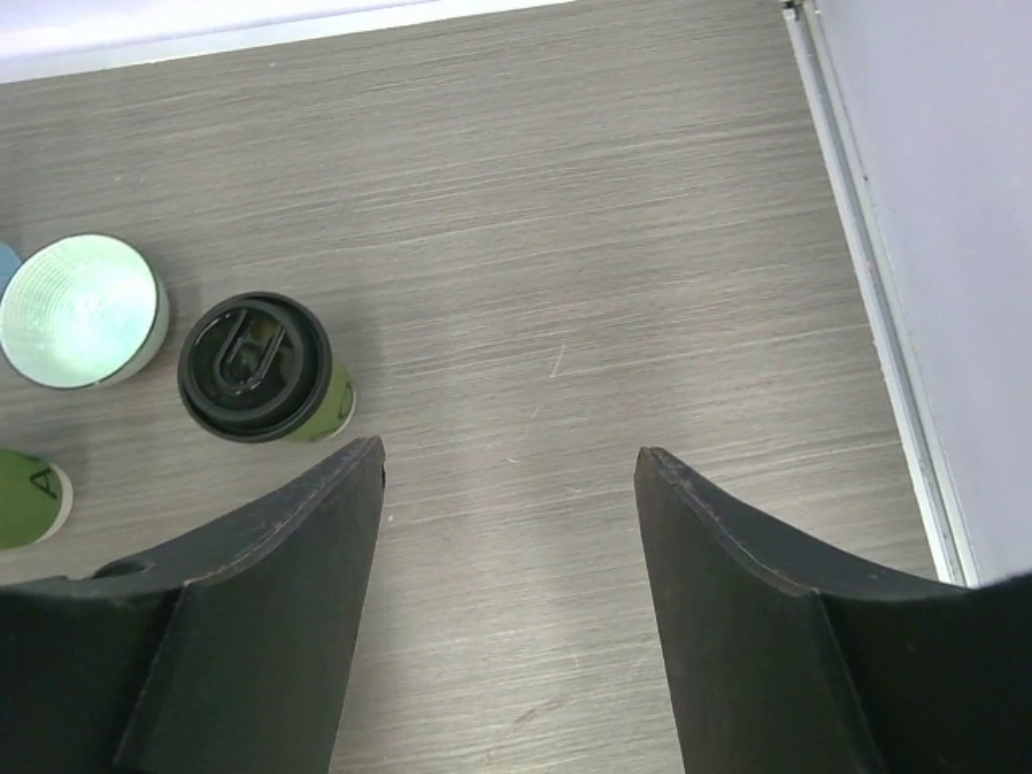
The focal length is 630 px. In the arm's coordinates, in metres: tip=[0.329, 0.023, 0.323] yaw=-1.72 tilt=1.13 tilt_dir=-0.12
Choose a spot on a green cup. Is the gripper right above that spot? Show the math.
Green cup: pixel (34, 484)
Where the gripper would land: (533, 524)
Error right in the image ≈ -0.335 m
Error up in the image ≈ 0.020 m
Image right, in the arm's axes = (cos(yaw), sin(yaw)) = (cos(-1.72), sin(-1.72)) = (-0.149, -0.989)
Image up, in the arm's axes = (-sin(yaw), cos(yaw)) = (0.989, -0.149)
Move = error right × image right + error up × image up = -0.335 × (-0.149, -0.989) + 0.020 × (0.989, -0.149) = (0.070, 0.328) m
Target = tip + move = (0.329, 0.023) + (0.070, 0.328) = (0.399, 0.351) m
Distance to move = √(0.070² + 0.328²) = 0.335 m
Lined up (within 0.02 m)? 0.335 ≥ 0.02, so no
